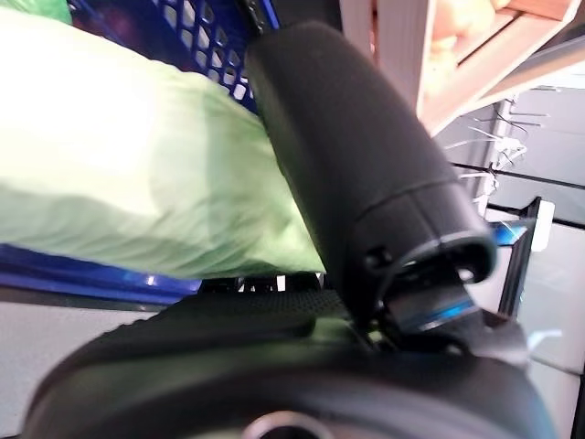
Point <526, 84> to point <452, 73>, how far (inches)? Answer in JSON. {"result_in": 5.6}
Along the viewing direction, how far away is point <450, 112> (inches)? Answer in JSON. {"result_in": 15.1}
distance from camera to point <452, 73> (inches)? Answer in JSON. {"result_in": 16.0}
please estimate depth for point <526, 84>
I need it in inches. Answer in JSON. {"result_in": 17.3}
